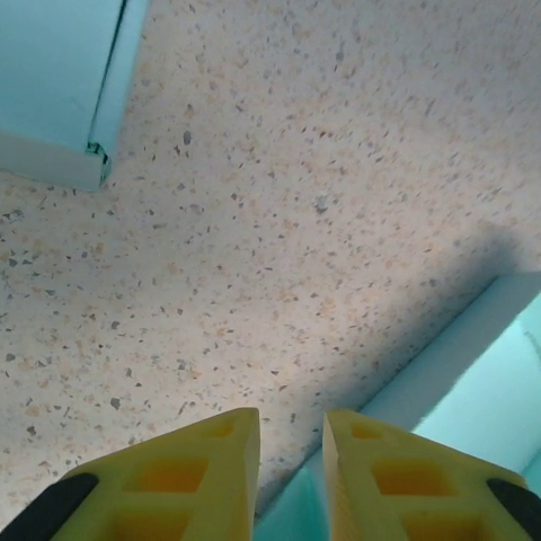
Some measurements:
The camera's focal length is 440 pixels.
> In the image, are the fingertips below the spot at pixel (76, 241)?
yes
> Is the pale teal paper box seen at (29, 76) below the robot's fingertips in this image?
no
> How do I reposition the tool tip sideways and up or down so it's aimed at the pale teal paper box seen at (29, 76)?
2.8 inches left and 2.6 inches up
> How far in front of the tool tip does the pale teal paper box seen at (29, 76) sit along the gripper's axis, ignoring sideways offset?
~2.3 inches
